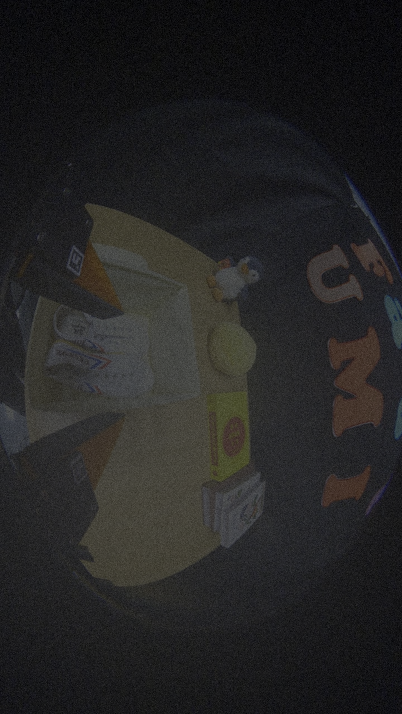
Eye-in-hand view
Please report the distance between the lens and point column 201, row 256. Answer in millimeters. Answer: 671 millimeters.
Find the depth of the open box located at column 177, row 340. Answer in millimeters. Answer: 310 millimeters.
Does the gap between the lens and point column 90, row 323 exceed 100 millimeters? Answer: Yes.
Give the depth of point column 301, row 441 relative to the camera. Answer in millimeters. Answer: 541 millimeters.
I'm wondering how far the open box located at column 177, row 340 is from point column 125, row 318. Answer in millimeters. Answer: 126 millimeters.
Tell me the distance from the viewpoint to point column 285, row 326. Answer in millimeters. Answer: 695 millimeters.
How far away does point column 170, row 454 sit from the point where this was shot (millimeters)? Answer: 404 millimeters.
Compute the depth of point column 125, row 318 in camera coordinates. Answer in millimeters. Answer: 320 millimeters.
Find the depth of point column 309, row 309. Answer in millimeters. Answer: 606 millimeters.
